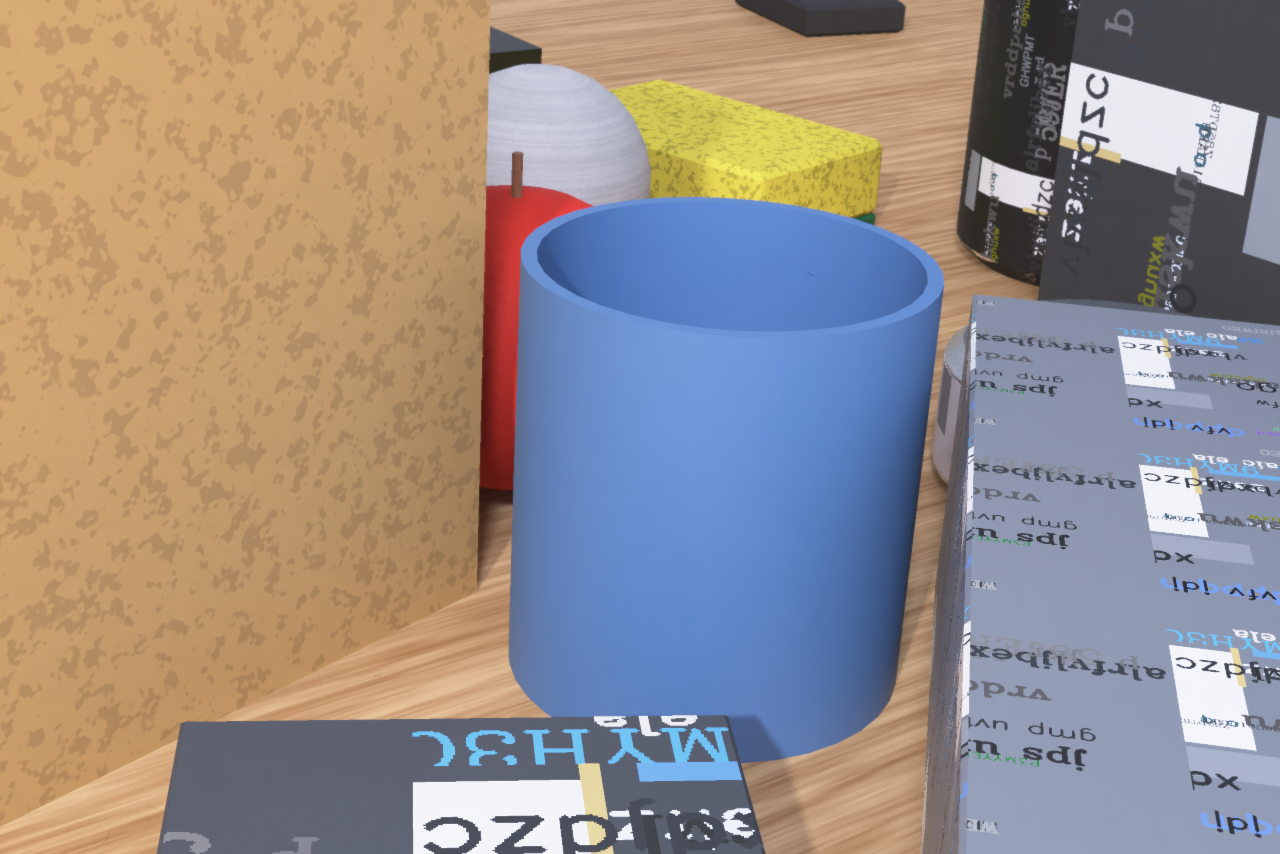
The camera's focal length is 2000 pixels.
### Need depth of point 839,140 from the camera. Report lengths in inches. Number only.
25.8

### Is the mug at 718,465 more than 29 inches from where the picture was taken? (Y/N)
N.

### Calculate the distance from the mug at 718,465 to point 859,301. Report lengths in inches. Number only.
2.8

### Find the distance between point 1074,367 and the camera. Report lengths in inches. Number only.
14.8

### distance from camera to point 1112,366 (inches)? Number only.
14.9

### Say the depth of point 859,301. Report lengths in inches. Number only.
15.8

